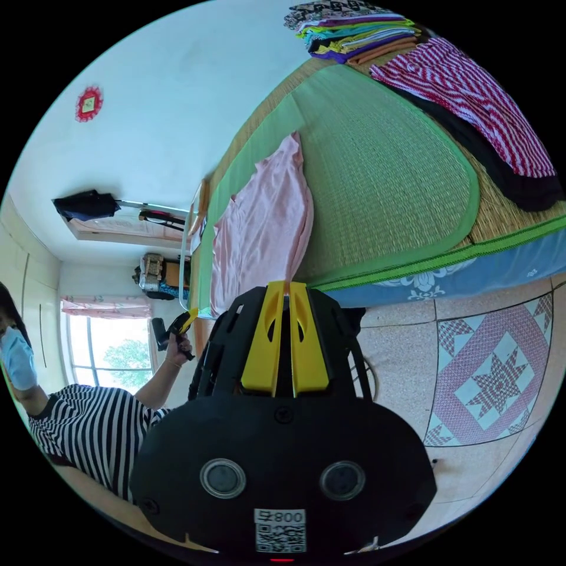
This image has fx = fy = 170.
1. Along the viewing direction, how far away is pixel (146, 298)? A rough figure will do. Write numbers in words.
Three hundred thirty-two centimetres.
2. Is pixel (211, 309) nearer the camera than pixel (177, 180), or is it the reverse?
Pixel (211, 309).
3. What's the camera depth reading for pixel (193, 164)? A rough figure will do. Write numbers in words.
One hundred twenty centimetres.
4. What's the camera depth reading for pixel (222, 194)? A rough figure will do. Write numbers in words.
One hundred four centimetres.
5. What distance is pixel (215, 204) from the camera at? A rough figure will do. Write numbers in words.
One hundred fifteen centimetres.
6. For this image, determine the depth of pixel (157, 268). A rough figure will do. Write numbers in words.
Two hundred eighty-six centimetres.
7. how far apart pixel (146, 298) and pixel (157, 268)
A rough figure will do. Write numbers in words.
One hundred seventeen centimetres.
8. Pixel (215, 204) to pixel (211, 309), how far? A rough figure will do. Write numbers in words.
Eighty-four centimetres.
